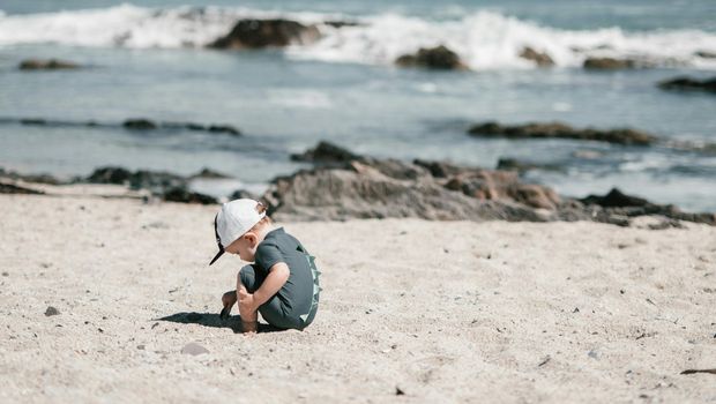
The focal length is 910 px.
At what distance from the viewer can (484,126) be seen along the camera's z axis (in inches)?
602

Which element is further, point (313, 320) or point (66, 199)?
point (66, 199)

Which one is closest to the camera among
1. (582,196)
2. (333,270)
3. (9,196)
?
(333,270)

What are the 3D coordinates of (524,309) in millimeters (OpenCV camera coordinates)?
(978, 633, 5336)

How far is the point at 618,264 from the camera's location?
6586 millimetres

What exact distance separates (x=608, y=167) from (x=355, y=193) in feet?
17.2

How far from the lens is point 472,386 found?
399cm

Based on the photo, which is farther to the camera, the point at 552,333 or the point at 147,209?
the point at 147,209

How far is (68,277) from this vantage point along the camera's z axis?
5.89m

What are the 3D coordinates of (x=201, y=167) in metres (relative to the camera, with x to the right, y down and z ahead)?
(-2.06, -0.45, 11.97)

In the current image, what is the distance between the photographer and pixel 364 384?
13.0ft

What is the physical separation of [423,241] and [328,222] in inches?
46.1

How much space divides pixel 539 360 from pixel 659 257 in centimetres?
281

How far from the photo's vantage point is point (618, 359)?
4.39m

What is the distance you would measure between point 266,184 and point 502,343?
6516mm

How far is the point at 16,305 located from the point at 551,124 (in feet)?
38.0

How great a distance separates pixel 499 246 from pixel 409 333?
2578mm

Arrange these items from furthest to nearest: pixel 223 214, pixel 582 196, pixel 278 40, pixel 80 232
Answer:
pixel 278 40 → pixel 582 196 → pixel 80 232 → pixel 223 214

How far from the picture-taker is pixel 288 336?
15.2ft

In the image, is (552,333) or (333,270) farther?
(333,270)

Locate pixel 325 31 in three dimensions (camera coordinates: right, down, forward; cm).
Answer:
(-113, -584, 3125)

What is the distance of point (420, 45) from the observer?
1124 inches

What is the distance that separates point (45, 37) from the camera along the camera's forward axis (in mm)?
31594
